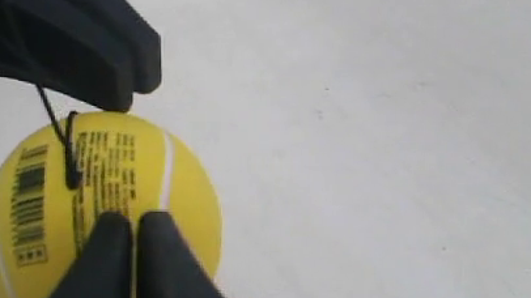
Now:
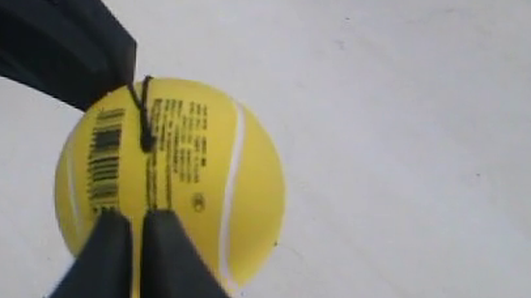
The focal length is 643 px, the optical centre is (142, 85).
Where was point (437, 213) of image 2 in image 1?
[403, 286]
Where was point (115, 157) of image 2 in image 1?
moved
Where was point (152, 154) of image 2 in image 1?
moved
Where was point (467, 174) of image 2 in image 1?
[433, 248]
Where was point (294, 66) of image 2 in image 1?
[275, 133]
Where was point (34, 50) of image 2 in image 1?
moved
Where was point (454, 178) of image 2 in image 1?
[420, 251]
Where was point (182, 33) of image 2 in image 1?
[171, 97]
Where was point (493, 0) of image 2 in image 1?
[465, 76]
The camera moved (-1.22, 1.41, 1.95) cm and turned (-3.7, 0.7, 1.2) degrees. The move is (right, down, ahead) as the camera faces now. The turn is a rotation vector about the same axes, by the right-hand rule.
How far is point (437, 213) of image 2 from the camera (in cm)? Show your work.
Match in image 1: (403, 286)
Lens distortion: small
With the camera's turn undone = (403, 286) rotated by (3.7, -0.7, -1.2) degrees = (393, 235)
Disparity in x = 393 − 437 = -44 px
Pixels from centre = 393 − 142 = 251 px
Depth = (focal length × move right − pixels from centre × move ahead) / disparity = (643 × (-1.22) − 251 × 1.95) / (-44) = (-784.46 − 489.45) / (-44) = -1273.91 / (-44) = 29.0 cm
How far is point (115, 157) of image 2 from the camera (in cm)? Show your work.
Match in image 1: it moved, so can't triangulate
Depth by eye ≈ 13.1 cm
